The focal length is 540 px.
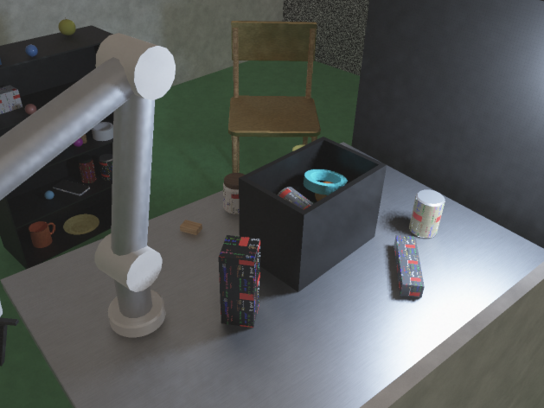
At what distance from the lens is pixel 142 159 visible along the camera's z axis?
953 millimetres

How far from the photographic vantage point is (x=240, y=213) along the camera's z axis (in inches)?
50.55

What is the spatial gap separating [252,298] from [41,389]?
3.841ft

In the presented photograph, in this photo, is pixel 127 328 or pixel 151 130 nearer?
pixel 151 130

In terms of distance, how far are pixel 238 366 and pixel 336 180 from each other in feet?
1.74

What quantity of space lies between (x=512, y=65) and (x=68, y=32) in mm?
1717

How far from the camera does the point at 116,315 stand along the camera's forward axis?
3.680 feet

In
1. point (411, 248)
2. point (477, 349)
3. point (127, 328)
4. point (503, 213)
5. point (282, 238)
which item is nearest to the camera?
point (477, 349)

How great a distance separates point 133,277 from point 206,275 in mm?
277

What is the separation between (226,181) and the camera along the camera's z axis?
56.96 inches

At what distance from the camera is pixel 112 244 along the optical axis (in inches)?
40.84

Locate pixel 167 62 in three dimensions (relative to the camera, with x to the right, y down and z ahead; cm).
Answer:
(-17.4, -23.5, 89.6)

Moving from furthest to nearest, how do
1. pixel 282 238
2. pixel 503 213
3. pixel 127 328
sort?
pixel 503 213 → pixel 282 238 → pixel 127 328

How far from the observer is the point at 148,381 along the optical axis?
1032mm

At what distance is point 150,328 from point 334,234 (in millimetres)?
460

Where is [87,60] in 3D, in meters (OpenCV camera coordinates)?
(-0.826, -0.646, 2.419)

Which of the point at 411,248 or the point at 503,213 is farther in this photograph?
the point at 503,213

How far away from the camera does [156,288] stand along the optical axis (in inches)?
48.89

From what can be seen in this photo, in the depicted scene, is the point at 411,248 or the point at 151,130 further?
the point at 411,248

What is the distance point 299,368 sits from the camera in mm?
1066

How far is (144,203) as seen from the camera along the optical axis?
999 millimetres

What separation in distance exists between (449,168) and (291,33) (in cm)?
134.8

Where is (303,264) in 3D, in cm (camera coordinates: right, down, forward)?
(7.0, 13.6, 120.4)
